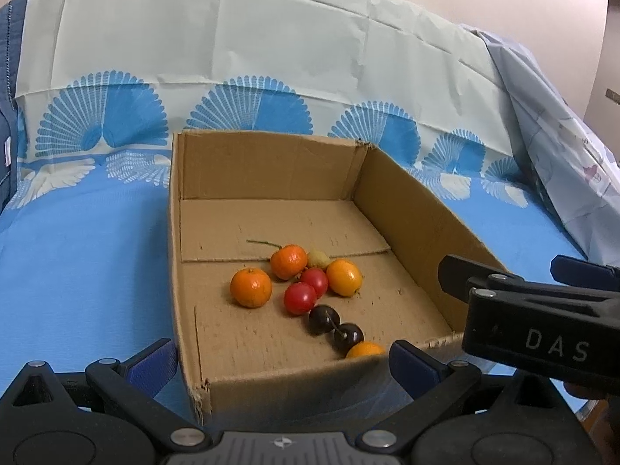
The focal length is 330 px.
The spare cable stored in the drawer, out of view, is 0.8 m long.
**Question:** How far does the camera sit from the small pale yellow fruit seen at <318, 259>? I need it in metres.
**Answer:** 0.355

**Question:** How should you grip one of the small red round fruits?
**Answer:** Gently, to avoid bruising it

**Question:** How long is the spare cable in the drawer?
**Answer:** 0.8 m

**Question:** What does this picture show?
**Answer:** An open cardboard box holding several small orange, red and dark fruits sits on blue patterned fabric, with parts of a black gripper in the foreground.

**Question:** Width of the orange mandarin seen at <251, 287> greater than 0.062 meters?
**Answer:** No.

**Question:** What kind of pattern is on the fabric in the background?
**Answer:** It has blue and white fan-like or shell-like shapes.

